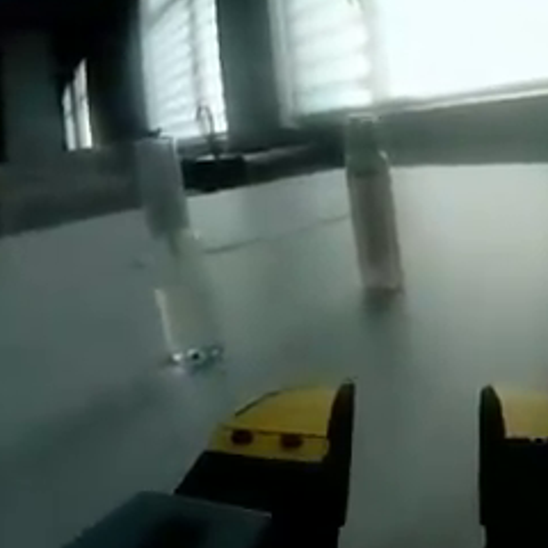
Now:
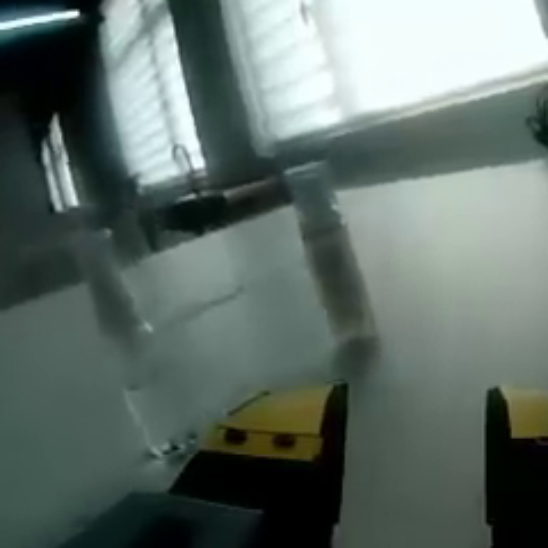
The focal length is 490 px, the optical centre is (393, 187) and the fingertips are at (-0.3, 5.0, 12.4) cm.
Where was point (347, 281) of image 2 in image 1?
[383, 226]
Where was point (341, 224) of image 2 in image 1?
[385, 171]
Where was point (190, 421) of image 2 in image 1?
[214, 340]
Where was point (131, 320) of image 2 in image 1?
[180, 223]
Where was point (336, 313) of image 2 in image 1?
[367, 254]
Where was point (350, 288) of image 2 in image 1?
[386, 232]
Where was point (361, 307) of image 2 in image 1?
[392, 254]
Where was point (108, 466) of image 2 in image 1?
[120, 375]
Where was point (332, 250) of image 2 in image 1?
[372, 193]
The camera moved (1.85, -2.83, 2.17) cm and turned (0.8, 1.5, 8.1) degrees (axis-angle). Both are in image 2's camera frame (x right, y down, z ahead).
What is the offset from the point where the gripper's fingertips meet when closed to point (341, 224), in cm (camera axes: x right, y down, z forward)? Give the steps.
In image 1: (385, 171)
Lens distortion: small
With the camera's turn undone = (385, 171) rotated by (-0.8, -1.5, -8.1) degrees = (371, 180)
Disparity in y = 180 - 224 = -44 px
Pixels from centre = 180 - 187 = -7 px
Depth = (focal length * move down - pixels from centre * move ahead) / disparity = (490 * (-2.83) - (-7) * 2.17) / (-44) = (-1386.7 - (-15.19)) / (-44) = -1371.51 / (-44) = 31.2 cm
Right of the camera = (x - centre x) * depth / focal length = (341 - 393) * 31.2 / 490 = -3.3 cm
Down from the camera = (y - centre y) * depth / focal length = (224 - 187) * 31.2 / 490 = 2.4 cm
Offset = (right, down, depth) - fingertips = (-3.3, 2.4, 31.2) - (-0.3, 5.0, 12.4) = (-3.0, -2.6, 18.8) cm
Between the fingers? no
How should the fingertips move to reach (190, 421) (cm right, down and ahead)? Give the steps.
In image 1: (214, 340)
Lens distortion: too large to triangulate
Depth: about 27.5 cm
Right of the camera: about -13.3 cm
Down from the camera: about 15.4 cm
Offset = (right, down, depth) - fingertips = (-13.3, 15.4, 27.5) - (-0.3, 5.0, 12.4) = (-13.0, 10.4, 15.1) cm
Between the fingers? no
